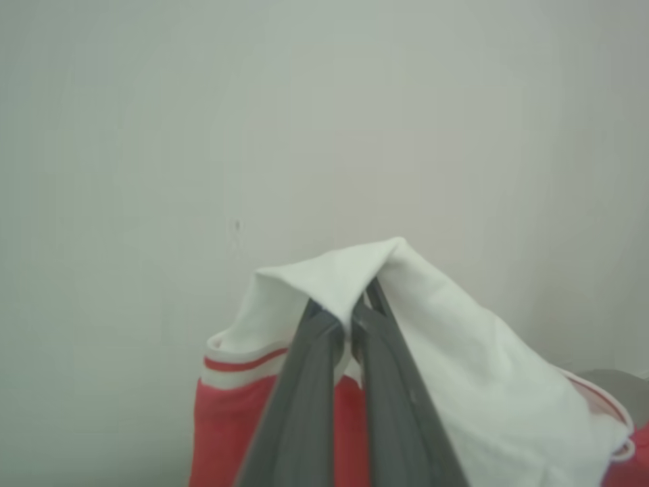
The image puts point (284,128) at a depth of 42 centimetres.
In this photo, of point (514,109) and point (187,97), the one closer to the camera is point (187,97).
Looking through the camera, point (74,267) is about 37 centimetres away.
